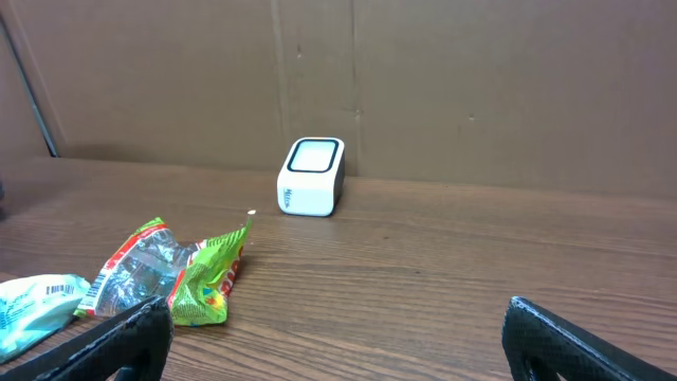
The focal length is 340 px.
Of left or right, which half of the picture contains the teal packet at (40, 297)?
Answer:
left
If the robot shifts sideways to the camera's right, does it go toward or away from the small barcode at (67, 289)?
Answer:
away from
